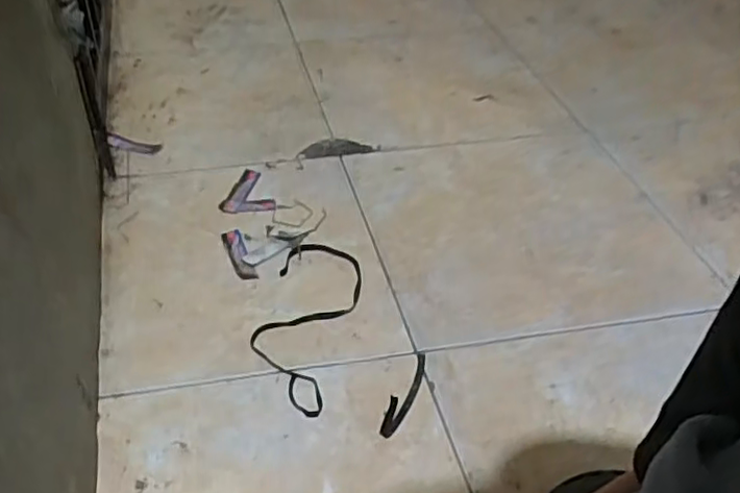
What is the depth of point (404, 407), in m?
0.670
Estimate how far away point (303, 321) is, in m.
0.773
